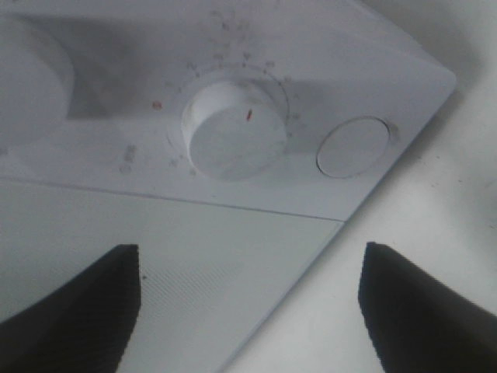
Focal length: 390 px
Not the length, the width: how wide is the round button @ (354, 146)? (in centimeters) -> Best guess: 3.5 centimeters.
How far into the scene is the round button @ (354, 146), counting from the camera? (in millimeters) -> Maybe 177 millimeters.
